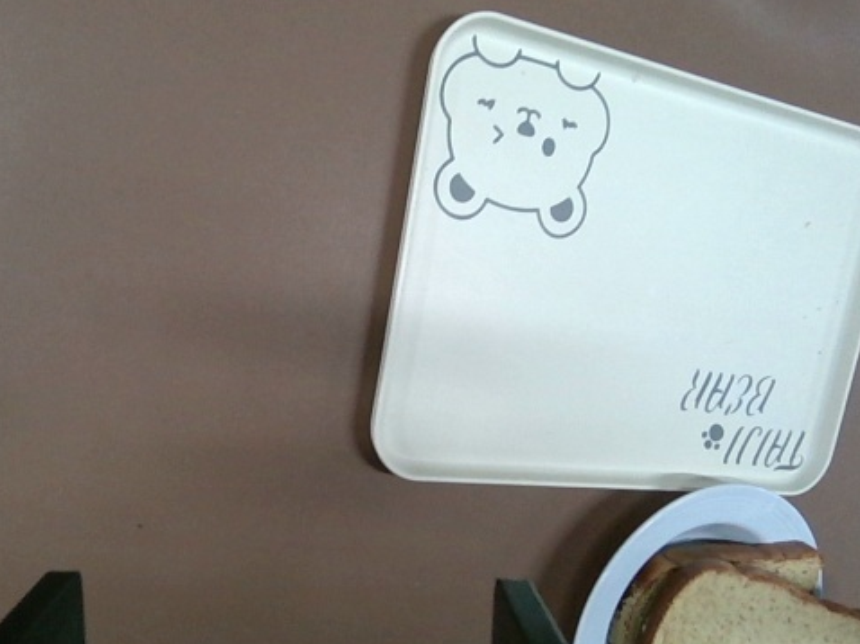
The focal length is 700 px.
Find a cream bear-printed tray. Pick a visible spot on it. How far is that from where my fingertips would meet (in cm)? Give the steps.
Where the fingertips would meet: at (289, 615), depth ≈ 16.4 cm
Cream bear-printed tray: at (641, 249), depth ≈ 44.5 cm
Forward = object depth − fingertip depth = 44.5 − 16.4 = 28.1 cm
Right of the fingertips ≈ 20.8 cm
Down from the fingertips ≈ -12.8 cm
Total distance = √(forward² + right² + down²) = √(28.1² + 20.8² + (-12.8)²) = 37.2 cm
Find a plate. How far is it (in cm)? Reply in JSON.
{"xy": [733, 513], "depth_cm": 47.2}
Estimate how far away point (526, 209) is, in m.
0.41
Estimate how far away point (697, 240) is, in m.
0.46
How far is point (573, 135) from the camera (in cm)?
41.6
